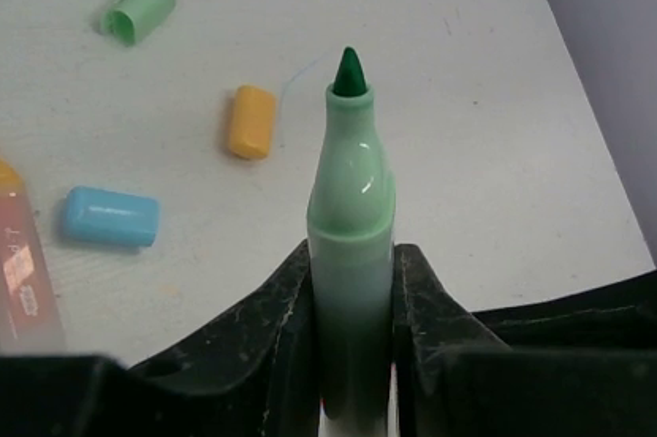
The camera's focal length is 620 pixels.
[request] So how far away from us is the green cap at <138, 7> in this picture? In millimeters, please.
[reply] 319
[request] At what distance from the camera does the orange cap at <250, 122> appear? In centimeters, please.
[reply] 34.8
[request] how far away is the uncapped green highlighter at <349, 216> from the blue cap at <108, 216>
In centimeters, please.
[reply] 22.0
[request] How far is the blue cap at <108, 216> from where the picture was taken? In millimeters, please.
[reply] 282
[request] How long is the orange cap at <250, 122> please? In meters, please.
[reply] 0.044
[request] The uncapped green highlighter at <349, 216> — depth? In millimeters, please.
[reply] 98
